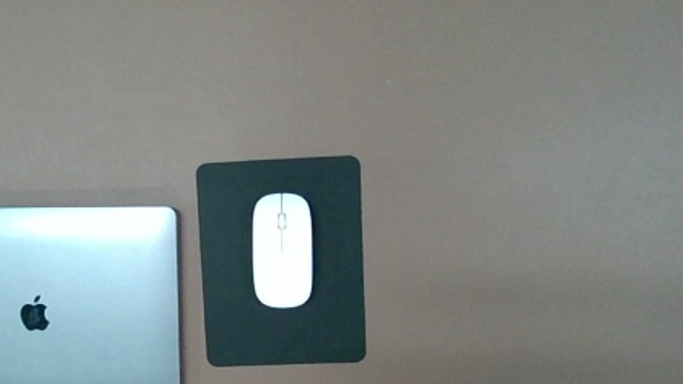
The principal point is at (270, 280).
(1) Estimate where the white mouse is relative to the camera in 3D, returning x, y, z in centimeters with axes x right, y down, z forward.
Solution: (1.1, -6.0, 58.3)
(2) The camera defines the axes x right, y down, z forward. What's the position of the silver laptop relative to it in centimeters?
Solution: (-25.1, 2.9, 61.6)
